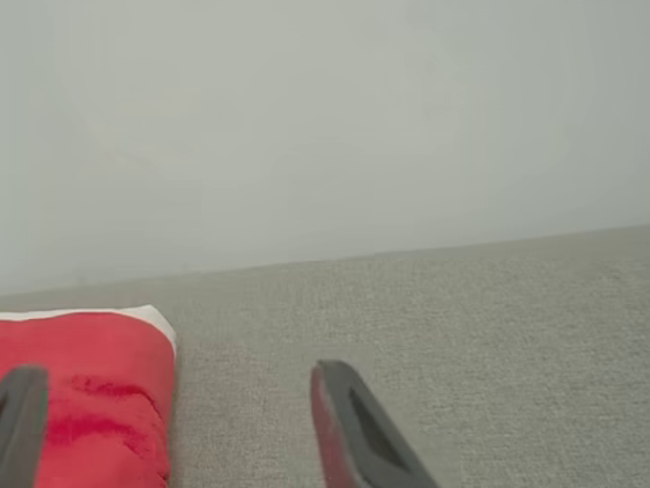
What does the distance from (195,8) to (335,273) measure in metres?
0.243

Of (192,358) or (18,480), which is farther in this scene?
(192,358)

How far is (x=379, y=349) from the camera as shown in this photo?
33.4cm

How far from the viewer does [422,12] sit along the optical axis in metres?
0.534

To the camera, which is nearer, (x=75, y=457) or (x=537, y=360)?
(x=75, y=457)

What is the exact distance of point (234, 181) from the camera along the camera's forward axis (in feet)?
1.897

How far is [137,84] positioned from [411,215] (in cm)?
25.1

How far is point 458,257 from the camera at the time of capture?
0.435m

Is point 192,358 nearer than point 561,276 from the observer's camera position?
Yes

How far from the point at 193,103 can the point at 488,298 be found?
0.973 feet

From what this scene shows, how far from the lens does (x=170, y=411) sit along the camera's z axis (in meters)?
0.298

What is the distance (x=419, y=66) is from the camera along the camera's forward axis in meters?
0.549

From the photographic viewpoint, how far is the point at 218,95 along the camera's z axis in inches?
21.65

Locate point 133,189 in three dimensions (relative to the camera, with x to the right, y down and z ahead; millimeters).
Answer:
(-167, -49, 577)

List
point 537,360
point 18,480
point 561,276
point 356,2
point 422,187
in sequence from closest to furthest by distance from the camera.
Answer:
point 18,480, point 537,360, point 561,276, point 356,2, point 422,187

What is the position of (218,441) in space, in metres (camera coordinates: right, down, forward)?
(-0.045, 0.085, 0.278)

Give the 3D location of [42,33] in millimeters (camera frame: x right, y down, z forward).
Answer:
(-222, -167, 525)

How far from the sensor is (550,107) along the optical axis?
56.4cm

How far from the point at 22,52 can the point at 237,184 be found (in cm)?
20.3

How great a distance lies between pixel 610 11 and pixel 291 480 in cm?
43.4

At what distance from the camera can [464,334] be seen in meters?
0.342

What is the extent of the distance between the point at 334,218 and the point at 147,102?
18.4 centimetres

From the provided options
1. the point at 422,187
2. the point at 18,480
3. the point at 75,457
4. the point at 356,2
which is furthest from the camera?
the point at 422,187
